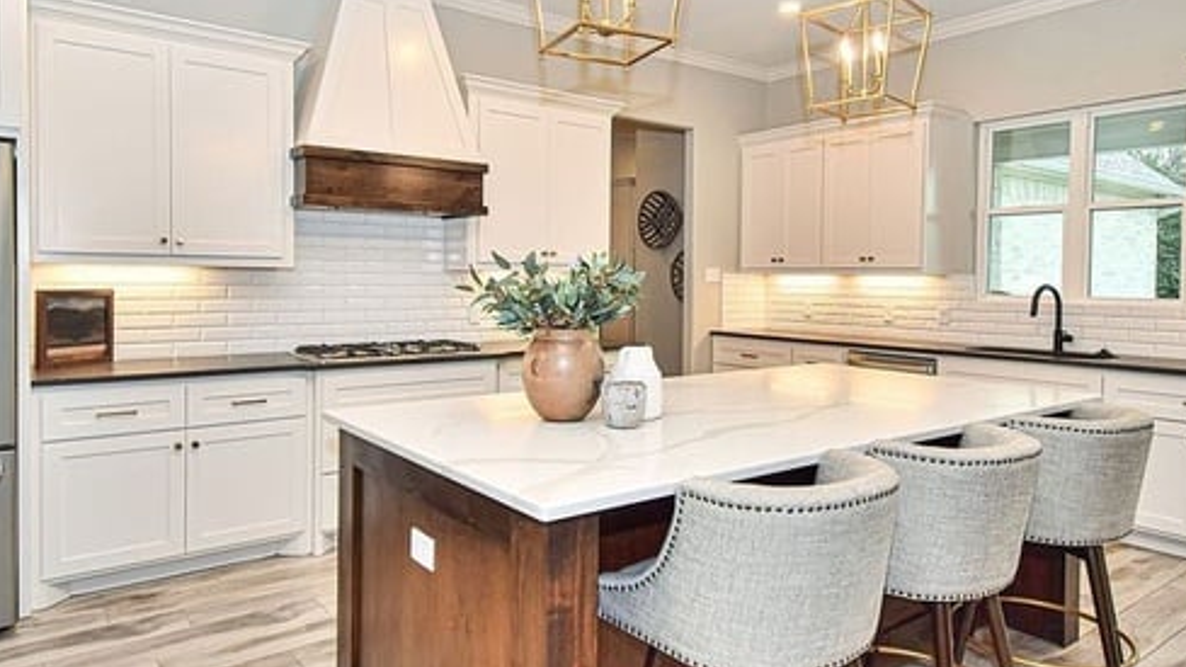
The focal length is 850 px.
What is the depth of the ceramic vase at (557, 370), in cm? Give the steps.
Edges: (562, 329), (562, 422)
Real size ≈ 24.9 cm
Size in the image = 422 - 329 = 93 px
Depth = focal length × real size / size in the image = 850 × 24.9 / 93 = 227.6 cm
